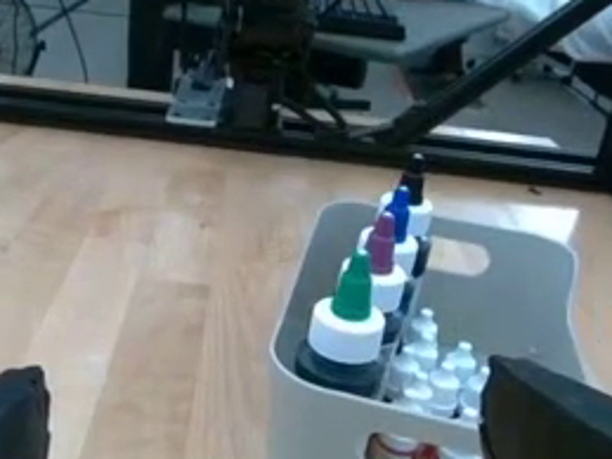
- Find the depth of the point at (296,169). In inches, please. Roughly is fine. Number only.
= 29
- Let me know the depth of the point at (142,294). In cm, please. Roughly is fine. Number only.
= 48
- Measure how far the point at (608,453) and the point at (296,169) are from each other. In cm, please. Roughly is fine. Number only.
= 65
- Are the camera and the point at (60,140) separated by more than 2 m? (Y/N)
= N
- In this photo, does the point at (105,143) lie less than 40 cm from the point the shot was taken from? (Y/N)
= N
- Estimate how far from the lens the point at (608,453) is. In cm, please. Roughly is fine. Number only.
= 8
